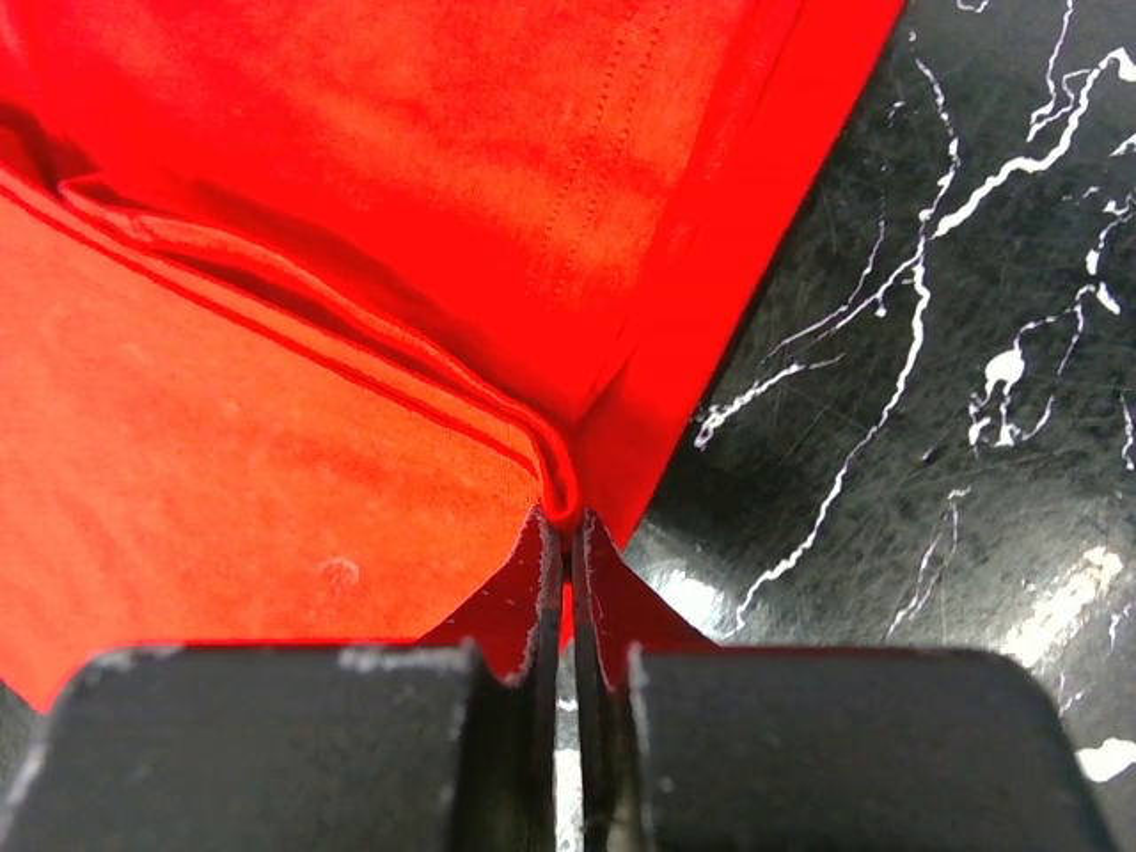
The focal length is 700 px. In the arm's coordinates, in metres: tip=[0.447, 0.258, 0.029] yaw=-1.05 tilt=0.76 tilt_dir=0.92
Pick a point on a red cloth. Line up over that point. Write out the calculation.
Red cloth: pixel (368, 276)
Going straight down, the gripper lands at: (581, 512)
Error right in the image ≈ -0.049 m
Error up in the image ≈ 0.053 m
Image right, in the arm's axes = (cos(yaw), sin(yaw)) = (cos(-1.05), sin(-1.05)) = (0.498, -0.867)
Image up, in the arm's axes = (-sin(yaw), cos(yaw)) = (0.867, 0.498)
Move = error right * image right + error up * image up = -0.049 * (0.498, -0.867) + 0.053 * (0.867, 0.498) = (0.022, 0.069) m
New position = tip + move = (0.447, 0.258) + (0.022, 0.069) = (0.469, 0.327) m
Distance to move = sqrt(0.022^2 + 0.069^2) = 0.072 m
Lined up before the move (within 0.02 m)? 0.072 >= 0.02, so no
